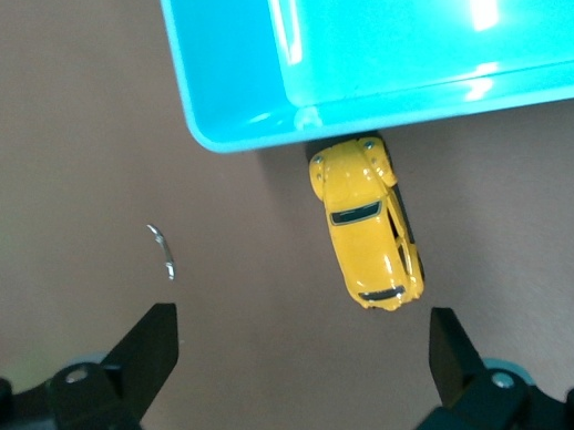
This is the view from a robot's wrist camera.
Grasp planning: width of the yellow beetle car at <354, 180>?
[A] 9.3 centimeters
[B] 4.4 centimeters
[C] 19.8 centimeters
B
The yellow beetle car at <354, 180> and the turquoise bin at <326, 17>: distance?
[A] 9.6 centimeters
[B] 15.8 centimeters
A
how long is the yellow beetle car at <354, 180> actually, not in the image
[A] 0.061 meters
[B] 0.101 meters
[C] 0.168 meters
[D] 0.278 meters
B
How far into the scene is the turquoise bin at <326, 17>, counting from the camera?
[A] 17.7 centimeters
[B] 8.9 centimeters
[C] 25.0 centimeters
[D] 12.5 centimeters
C
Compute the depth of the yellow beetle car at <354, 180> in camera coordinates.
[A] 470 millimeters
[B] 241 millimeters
B
